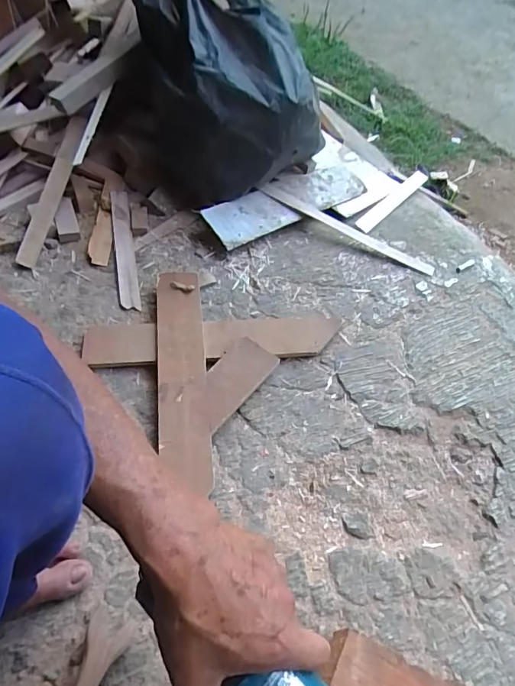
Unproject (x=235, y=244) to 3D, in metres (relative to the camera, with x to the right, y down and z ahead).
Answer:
(-0.035, -0.159, 0.752)

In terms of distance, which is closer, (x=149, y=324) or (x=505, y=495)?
(x=505, y=495)

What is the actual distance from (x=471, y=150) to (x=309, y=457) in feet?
3.604

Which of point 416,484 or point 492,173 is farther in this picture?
point 492,173

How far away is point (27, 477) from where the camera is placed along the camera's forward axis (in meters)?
0.159

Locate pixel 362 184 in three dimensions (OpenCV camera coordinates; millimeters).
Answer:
(206, -310, 914)

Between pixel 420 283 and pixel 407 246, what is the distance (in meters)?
0.090

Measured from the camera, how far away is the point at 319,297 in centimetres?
73.3

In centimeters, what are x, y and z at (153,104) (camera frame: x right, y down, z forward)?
(-17.0, -39.3, 76.8)

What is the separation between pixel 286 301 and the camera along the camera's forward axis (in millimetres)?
723

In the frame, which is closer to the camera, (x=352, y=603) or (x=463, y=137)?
(x=352, y=603)

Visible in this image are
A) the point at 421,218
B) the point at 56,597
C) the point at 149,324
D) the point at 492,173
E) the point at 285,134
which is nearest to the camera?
the point at 56,597

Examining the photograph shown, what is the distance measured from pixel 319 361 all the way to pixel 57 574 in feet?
1.321

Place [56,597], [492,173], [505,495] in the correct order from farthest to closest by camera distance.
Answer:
[492,173] > [505,495] > [56,597]

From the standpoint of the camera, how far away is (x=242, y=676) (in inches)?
12.10

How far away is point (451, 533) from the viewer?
1.792ft

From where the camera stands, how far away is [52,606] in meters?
0.449

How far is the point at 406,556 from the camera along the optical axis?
51.5cm

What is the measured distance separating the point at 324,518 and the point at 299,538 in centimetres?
4.0

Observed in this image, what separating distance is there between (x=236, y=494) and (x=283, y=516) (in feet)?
0.195

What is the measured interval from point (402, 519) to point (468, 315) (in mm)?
351

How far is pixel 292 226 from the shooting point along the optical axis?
0.805m

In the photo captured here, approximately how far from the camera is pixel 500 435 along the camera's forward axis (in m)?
0.609
